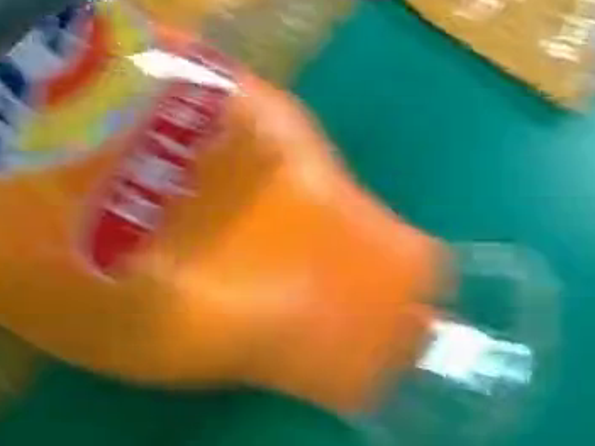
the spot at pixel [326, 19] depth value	270 mm
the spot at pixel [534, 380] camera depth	243 mm
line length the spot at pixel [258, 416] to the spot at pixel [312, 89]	112 mm
